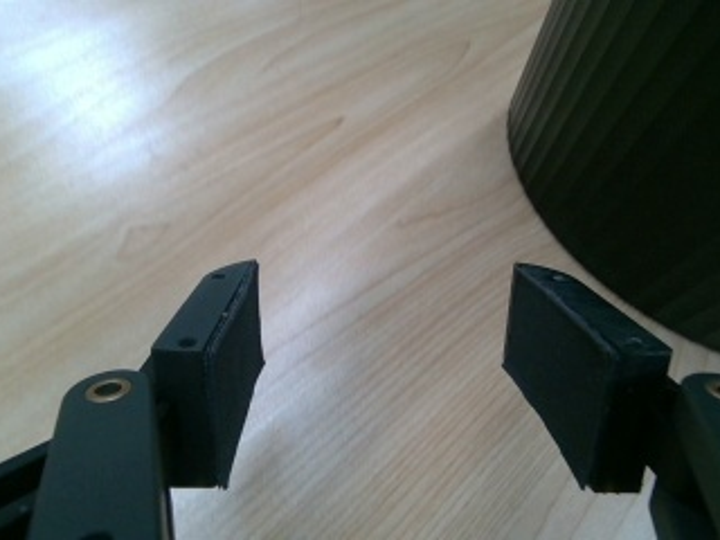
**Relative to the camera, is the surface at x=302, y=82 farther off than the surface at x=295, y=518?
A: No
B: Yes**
B: Yes

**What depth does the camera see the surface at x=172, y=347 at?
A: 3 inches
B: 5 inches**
A: 3 inches

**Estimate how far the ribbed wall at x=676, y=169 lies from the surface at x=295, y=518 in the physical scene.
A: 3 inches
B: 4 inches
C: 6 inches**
C: 6 inches

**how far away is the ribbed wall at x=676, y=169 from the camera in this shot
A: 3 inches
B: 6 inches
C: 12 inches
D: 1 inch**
B: 6 inches

